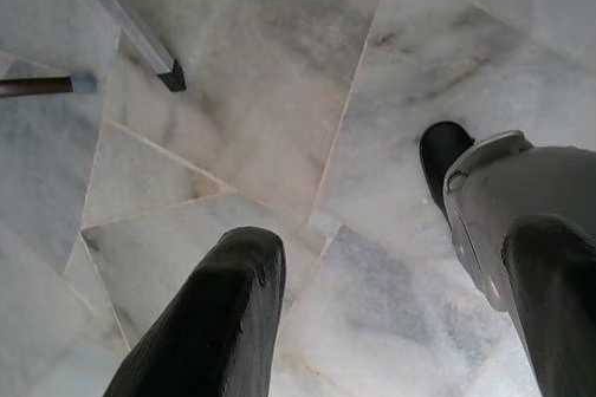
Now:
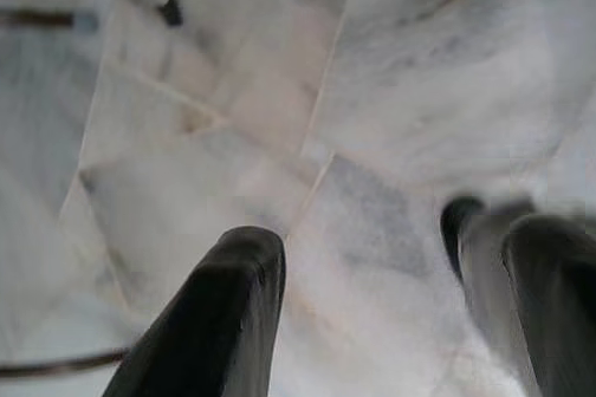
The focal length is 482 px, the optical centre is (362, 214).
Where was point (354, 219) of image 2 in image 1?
[359, 287]
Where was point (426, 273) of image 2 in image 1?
[426, 339]
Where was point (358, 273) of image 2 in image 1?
[362, 337]
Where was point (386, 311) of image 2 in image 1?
[388, 372]
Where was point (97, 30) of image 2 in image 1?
[97, 88]
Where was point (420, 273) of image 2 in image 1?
[421, 339]
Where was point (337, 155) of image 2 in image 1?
[343, 227]
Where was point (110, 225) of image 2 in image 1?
[116, 281]
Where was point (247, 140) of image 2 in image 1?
[254, 207]
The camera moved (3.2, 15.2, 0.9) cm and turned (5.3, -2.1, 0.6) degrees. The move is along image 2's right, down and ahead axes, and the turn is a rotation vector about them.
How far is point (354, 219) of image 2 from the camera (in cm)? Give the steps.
In image 1: (359, 287)
Lens distortion: small
With the camera's turn undone = (359, 287) rotated by (-5.3, 2.1, -0.6) degrees = (378, 333)
Parallax in y = 333 - 219 = 114 px
Pixels from centre = 333 - 214 = 119 px
Depth = (focal length · move down - pixels from centre · move ahead) / parallax = (482 · 15.2 - 119 · 0.9) / 114 = (7326.4 - 107.1) / 114 = 7219.3 / 114 = 63.3 cm
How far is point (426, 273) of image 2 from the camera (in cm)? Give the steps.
In image 1: (426, 339)
Lens distortion: small
With the camera's turn undone = (426, 339) rotated by (-5.3, 2.1, -0.6) degrees = (448, 388)
Parallax in y = 388 - 273 = 115 px
Pixels from centre = 388 - 214 = 174 px
Depth = (focal length · move down - pixels from centre · move ahead) / parallax = (482 · 15.2 - 174 · 0.9) / 115 = (7326.4 - 156.6) / 115 = 7169.8 / 115 = 62.3 cm
